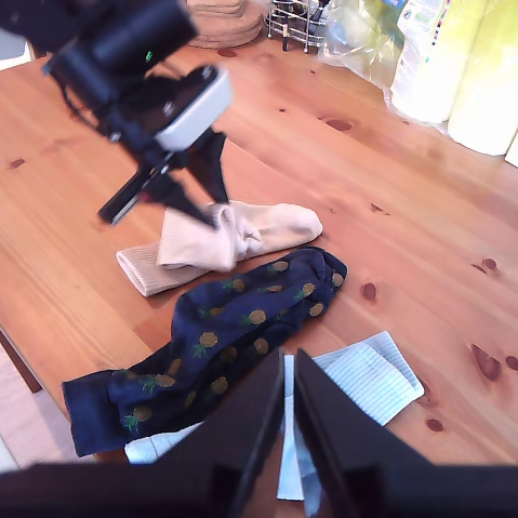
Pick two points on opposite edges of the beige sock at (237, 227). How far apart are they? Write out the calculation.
Physical span: about 20.8 cm
Edge pixels: (120, 264), (301, 207)
Apparent span = sqrt((301 - 120)^2 + (264 - 207)^2) = 190 px
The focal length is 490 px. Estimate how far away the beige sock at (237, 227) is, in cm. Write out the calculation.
Distance from the camera = focal length * physical span / apparent span = 490 * 20.8 / 190 = 53.6 cm
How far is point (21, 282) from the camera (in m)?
0.496
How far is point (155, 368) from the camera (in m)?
0.418
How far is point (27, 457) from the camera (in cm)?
108.7
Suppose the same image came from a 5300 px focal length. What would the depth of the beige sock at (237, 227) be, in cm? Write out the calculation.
Distance from the camera = focal length * physical span / apparent span = 5300 * 20.8 / 190 = 580.2 cm
